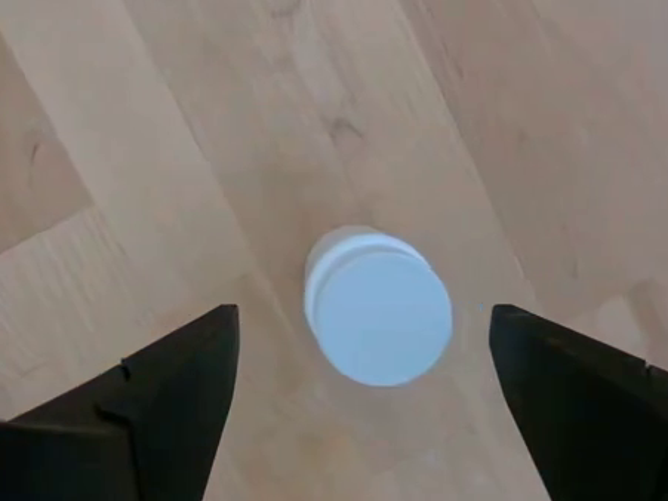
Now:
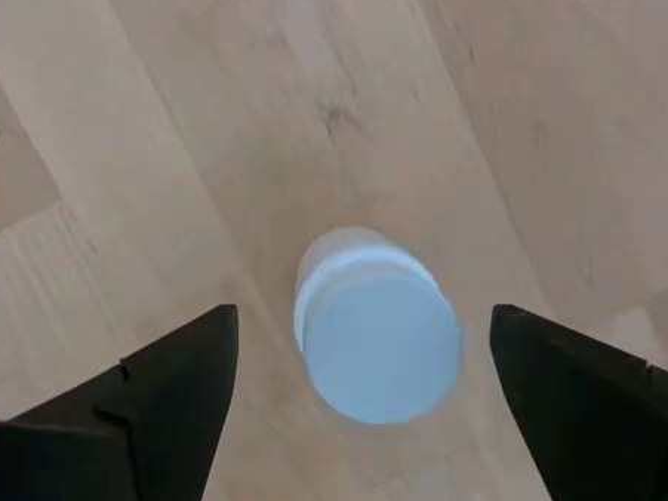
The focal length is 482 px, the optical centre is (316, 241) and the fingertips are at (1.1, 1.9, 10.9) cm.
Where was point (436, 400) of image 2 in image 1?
[431, 362]
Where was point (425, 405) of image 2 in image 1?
[422, 367]
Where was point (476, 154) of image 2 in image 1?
[465, 160]
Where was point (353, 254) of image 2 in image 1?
[353, 242]
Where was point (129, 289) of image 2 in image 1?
[153, 286]
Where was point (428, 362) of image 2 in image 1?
[424, 328]
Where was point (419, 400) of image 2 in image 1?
[416, 363]
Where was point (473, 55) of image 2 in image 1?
[461, 72]
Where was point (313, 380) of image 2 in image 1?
[325, 359]
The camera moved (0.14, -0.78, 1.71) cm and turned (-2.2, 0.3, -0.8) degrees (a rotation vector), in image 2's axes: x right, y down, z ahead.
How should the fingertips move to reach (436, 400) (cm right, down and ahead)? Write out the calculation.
Match in image 1: (431, 362)
Lens distortion: small
With the camera's turn undone = (431, 362) rotated by (2.2, -0.3, 0.8) degrees = (426, 344)
Parallax in y = 344 − 400 = -56 px
Pixels from centre = 344 − 241 = 103 px
Depth = (focal length × move down − pixels from centre × move ahead) ÷ parallax = (482 × (-0.78) − 103 × 1.71) ÷ (-56) = (-375.96 − 176.13) ÷ (-56) = -552.09 ÷ (-56) = 9.9 cm
Right of the camera = (x − centre x) × depth ÷ focal length = (436 − 316) × 9.9 ÷ 482 = 2.5 cm
Down from the camera = (y − centre y) × depth ÷ focal length = (400 − 241) × 9.9 ÷ 482 = 3.3 cm
Offset = (right, down, depth) − fingertips = (2.5, 3.3, 9.9) − (1.1, 1.9, 10.9) = (1.4, 1.4, -1.0) cm
Would closing now pinch that exact spot? yes
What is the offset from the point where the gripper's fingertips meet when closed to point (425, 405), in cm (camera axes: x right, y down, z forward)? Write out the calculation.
Match in image 1: (422, 367)
Lens distortion: small
With the camera's turn undone = (422, 367) rotated by (2.2, -0.3, 0.8) degrees = (417, 349)
Parallax in y = 349 − 405 = -56 px
Pixels from centre = 349 − 241 = 108 px
Depth = (focal length × move down − pixels from centre × move ahead) ÷ parallax = (482 × (-0.78) − 108 × 1.71) ÷ (-56) = (-375.96 − 184.68) ÷ (-56) = -560.64 ÷ (-56) = 10.0 cm
Right of the camera = (x − centre x) × depth ÷ focal length = (425 − 316) × 10.0 ÷ 482 = 2.3 cm
Down from the camera = (y − centre y) × depth ÷ focal length = (405 − 241) × 10.0 ÷ 482 = 3.4 cm
Offset = (right, down, depth) − fingertips = (2.3, 3.4, 10.0) − (1.1, 1.9, 10.9) = (1.2, 1.5, -0.9) cm
Would closing now pinch that exact spot? maybe
